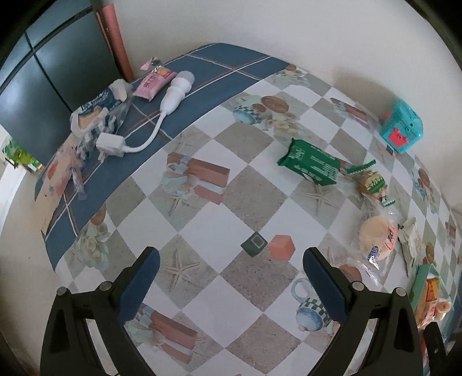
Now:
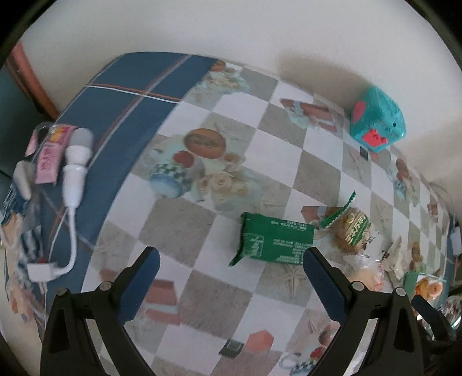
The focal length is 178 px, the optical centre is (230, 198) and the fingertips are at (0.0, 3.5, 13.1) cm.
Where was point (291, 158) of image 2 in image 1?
[331, 129]
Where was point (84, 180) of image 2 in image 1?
[180, 101]
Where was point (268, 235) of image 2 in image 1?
[308, 151]
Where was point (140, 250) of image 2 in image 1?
[212, 144]
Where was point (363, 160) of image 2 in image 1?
[388, 153]
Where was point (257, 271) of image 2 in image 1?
[294, 182]
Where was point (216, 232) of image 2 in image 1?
[271, 148]
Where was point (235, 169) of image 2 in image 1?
[292, 122]
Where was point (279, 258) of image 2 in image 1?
[312, 167]
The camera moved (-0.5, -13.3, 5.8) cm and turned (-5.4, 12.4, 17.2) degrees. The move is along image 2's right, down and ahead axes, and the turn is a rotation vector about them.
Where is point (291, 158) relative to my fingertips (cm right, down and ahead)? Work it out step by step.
In image 1: (331, 129)
Lens distortion: too large to triangulate
Depth ≈ 21.2 cm
Right of the camera ≈ 7.8 cm
Down from the camera ≈ -5.0 cm
From the fingertips = (right, down, depth) - fingertips = (7.8, -5.0, 21.2) - (0.0, 3.5, 13.1) = (7.8, -8.5, 8.1) cm
Is that point where the fingertips would close? no
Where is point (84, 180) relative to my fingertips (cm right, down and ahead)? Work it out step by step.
In image 1: (180, 101)
Lens distortion: too large to triangulate
Depth ≈ 17.3 cm
Right of the camera ≈ -19.1 cm
Down from the camera ≈ -2.4 cm
From the fingertips = (right, down, depth) - fingertips = (-19.1, -2.4, 17.3) - (0.0, 3.5, 13.1) = (-19.1, -5.9, 4.2) cm
Is that point where the fingertips would close? no
